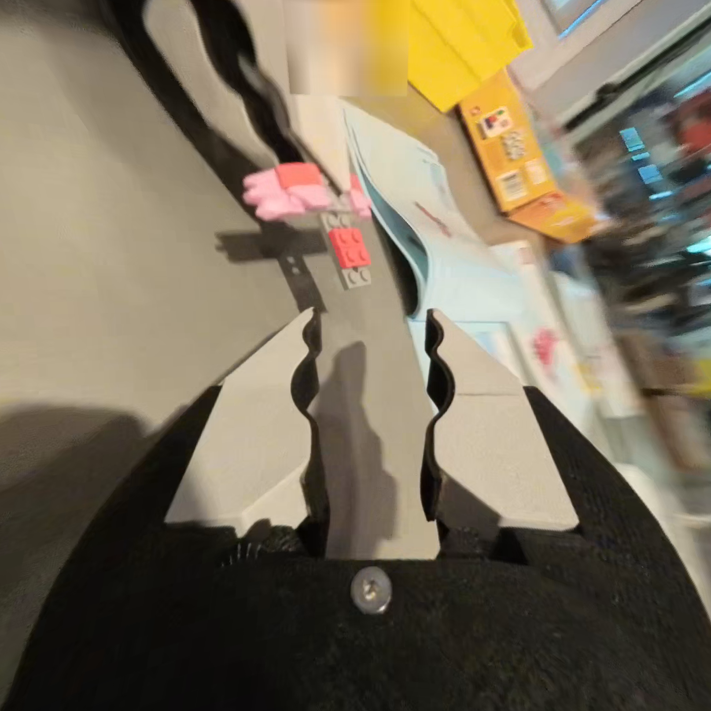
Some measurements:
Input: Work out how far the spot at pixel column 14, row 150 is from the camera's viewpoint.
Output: The camera is 0.126 meters from the spot at pixel column 14, row 150.
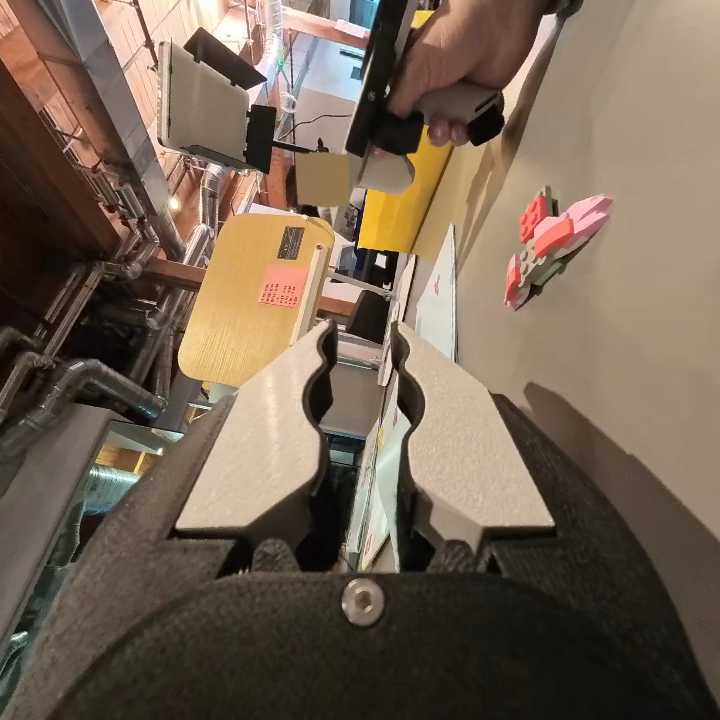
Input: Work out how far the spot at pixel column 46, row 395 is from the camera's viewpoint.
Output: The camera is 2.484 meters from the spot at pixel column 46, row 395.
